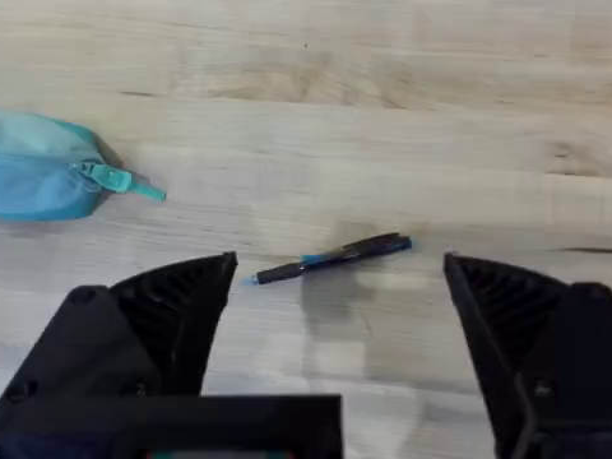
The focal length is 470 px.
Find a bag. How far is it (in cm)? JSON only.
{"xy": [14, 165], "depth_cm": 34.7}
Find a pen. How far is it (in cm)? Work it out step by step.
Pixel: (390, 242)
Endpoints: (243, 279), (408, 238)
Size in pixels = sqrt((408 - 243)**2 + (279 - 238)**2) = 170 px
True size ~ 14.1 cm
Depth = focal length * true size / size in pixels = 470 * 14.1 / 170 = 39.0 cm
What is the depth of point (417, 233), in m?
0.381
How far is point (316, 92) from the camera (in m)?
0.397
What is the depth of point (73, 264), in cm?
40.6
